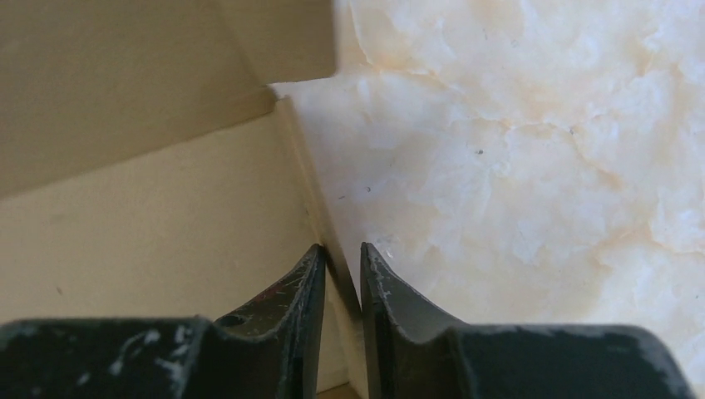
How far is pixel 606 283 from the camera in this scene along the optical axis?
0.589 feet

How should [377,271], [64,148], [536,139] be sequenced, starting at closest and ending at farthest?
[377,271], [64,148], [536,139]

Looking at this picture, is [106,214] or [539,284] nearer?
[106,214]

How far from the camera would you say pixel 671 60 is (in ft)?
0.557

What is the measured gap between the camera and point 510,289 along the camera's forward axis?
0.574 ft

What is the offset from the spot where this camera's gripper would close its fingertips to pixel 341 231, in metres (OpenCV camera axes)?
(-0.001, -0.007, 0.015)

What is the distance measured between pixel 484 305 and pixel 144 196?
0.164 metres

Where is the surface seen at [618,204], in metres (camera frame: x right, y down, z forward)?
(0.131, 0.001, 0.175)

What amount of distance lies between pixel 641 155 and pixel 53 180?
270mm

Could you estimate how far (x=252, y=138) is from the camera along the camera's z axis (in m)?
0.157

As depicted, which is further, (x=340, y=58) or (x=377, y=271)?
(x=340, y=58)

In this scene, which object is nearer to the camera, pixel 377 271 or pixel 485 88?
pixel 377 271

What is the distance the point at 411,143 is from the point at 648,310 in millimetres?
153

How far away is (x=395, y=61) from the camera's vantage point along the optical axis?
0.158m

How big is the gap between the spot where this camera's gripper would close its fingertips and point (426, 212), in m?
0.045

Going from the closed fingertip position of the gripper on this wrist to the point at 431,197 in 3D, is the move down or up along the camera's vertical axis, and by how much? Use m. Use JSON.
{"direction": "up", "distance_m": 0.022}

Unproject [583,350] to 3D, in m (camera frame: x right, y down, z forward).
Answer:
(0.021, 0.013, 0.032)

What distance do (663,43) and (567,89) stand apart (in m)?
0.052

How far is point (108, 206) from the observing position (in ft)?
0.505

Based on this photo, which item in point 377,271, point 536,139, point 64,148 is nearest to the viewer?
point 377,271

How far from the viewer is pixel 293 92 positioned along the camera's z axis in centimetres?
15.5

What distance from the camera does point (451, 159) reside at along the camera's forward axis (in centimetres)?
16.5

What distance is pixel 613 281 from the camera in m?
0.180

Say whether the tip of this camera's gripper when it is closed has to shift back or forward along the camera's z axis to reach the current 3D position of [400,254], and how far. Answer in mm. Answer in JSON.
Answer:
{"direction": "forward", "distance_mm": 19}

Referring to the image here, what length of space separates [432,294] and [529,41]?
0.125 metres

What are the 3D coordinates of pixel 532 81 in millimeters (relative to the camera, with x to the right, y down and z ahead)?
(83, -56, 164)

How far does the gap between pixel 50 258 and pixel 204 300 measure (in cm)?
6.8
